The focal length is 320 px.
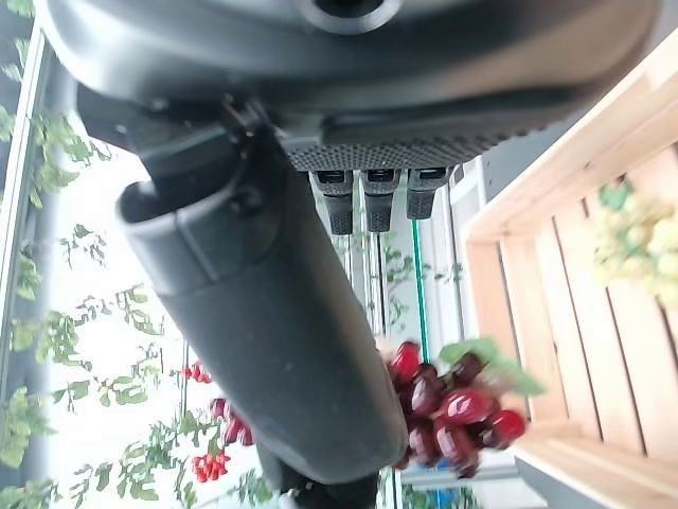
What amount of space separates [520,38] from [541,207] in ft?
1.437

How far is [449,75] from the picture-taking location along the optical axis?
0.045 metres

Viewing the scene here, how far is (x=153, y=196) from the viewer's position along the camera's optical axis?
63 mm

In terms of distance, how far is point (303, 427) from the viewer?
0.258ft

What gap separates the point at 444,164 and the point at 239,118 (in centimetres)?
5.4

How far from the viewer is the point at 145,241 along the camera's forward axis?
0.061 meters

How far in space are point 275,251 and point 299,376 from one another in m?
0.030

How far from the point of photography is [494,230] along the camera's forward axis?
48.6 centimetres

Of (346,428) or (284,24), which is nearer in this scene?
(284,24)

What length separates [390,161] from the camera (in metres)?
0.080

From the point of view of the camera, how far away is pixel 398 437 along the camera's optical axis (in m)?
0.096

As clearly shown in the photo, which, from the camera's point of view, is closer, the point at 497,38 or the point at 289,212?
the point at 497,38

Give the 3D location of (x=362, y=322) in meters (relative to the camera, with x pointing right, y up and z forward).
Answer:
(0.007, -0.015, 0.084)

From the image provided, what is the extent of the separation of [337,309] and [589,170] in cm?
37.1

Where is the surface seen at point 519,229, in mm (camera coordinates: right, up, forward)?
(273, 52, 478)

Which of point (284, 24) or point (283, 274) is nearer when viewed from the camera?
point (284, 24)

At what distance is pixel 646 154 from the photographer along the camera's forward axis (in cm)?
29.2

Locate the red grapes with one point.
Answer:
(451,408)
